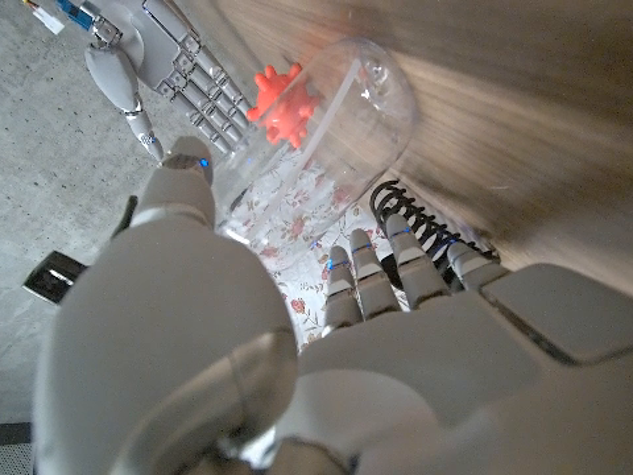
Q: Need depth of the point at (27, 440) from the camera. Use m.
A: 1.194 m
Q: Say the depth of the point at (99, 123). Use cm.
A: 78.9 cm
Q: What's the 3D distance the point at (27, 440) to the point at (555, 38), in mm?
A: 1841 mm
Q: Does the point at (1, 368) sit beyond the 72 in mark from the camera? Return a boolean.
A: false
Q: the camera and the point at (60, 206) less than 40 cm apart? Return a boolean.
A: false
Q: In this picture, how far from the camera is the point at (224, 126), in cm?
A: 42.2 cm
